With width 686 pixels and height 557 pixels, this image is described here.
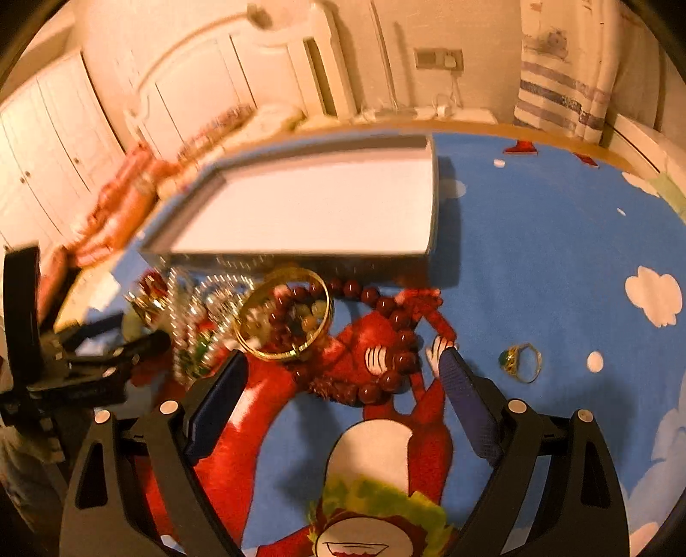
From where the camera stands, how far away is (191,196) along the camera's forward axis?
0.291 metres

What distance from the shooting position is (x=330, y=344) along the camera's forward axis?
148 mm

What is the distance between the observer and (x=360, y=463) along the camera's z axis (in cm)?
10.4

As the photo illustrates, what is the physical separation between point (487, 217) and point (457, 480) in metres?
0.179

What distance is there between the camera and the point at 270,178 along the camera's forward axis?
301mm

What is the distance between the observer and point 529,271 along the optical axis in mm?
144

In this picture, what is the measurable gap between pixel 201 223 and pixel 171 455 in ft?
0.951

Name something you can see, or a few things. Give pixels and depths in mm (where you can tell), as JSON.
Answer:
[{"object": "green stone", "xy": [521, 362], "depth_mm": 112}, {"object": "dark red bead necklace", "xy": [385, 309]}, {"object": "gold bangle", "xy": [283, 321]}]

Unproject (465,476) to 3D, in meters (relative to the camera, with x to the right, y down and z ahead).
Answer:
(0.055, 0.088, 0.087)

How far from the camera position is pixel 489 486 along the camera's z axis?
0.041 meters

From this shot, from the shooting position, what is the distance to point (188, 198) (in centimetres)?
28.6

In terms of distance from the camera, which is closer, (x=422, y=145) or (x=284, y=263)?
(x=284, y=263)

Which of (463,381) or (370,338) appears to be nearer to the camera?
(463,381)

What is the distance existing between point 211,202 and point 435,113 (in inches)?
31.85

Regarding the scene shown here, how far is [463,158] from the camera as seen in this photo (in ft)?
0.792

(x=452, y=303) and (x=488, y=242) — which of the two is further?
(x=488, y=242)

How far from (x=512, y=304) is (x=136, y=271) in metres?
0.390

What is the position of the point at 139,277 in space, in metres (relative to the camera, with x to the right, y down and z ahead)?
(-0.250, -0.008, 0.252)
